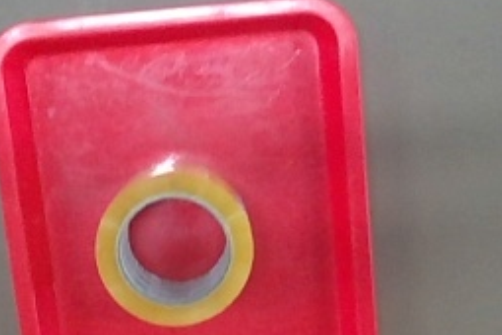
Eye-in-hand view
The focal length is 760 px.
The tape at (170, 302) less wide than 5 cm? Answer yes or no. no
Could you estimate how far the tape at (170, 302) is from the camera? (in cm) 54.7 cm
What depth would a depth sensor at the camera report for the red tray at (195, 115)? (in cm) 57.2 cm
